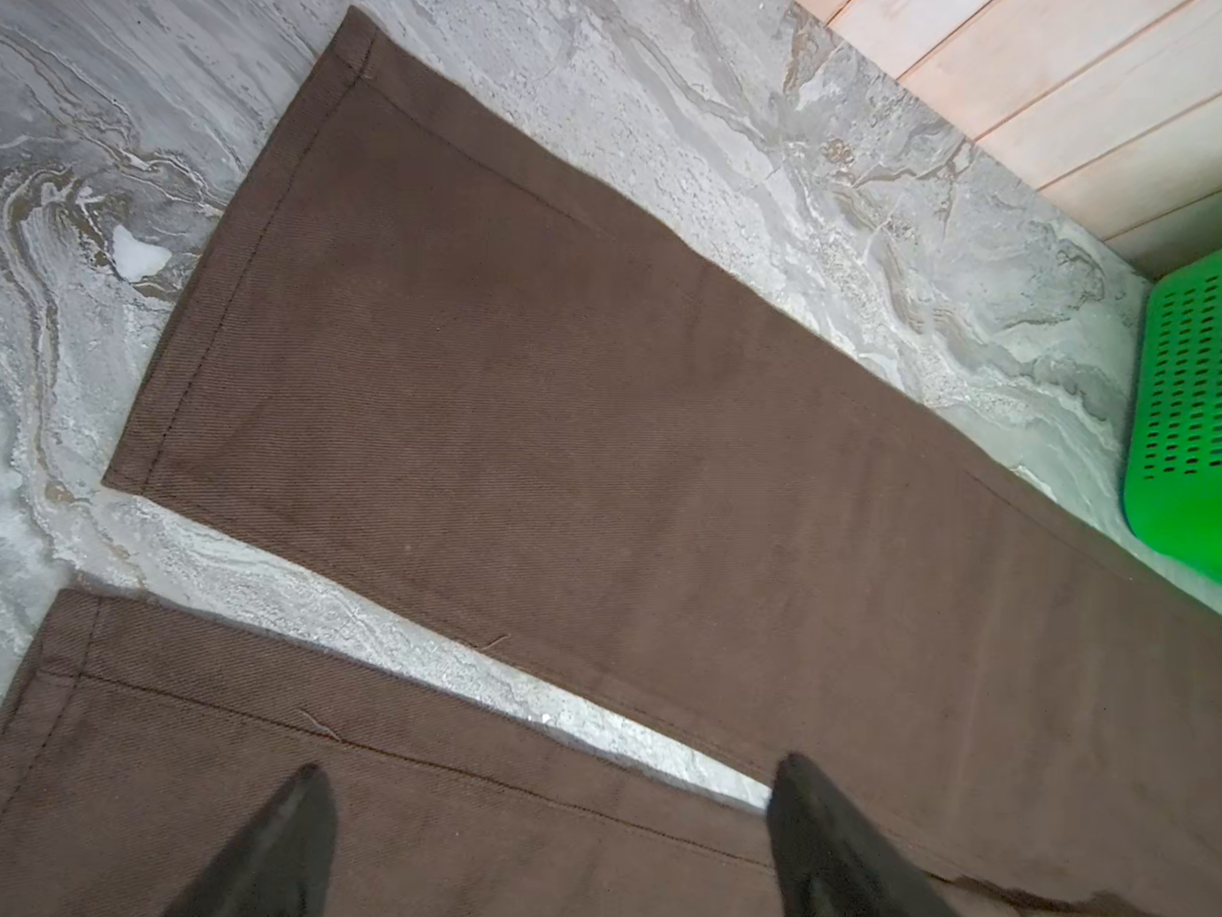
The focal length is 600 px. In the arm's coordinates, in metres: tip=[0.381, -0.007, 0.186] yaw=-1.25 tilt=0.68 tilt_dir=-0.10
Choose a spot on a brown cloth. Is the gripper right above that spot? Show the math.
Brown cloth: pixel (471, 396)
Going straight down, the gripper lands at: (415, 635)
Error right in the picture ~ 0.021 m
Error up in the picture ~ 0.099 m
Picture right, in the arm's axes = (cos(yaw), sin(yaw)) = (cos(-1.25), sin(-1.25)) = (0.315, -0.949)
Picture up, in the arm's axes = (-sin(yaw), cos(yaw)) = (0.949, 0.315)
Move = error right * picture right + error up * picture up = 0.021 * (0.315, -0.949) + 0.099 * (0.949, 0.315) = (0.101, 0.011) m
Goal = tip + move = (0.381, -0.007) + (0.101, 0.011) = (0.482, 0.004) m
Length of the move = sqrt(0.101**2 + 0.011**2) = 0.102 m
Lined up (within 0.02 m)? 0.102 >= 0.02, so no
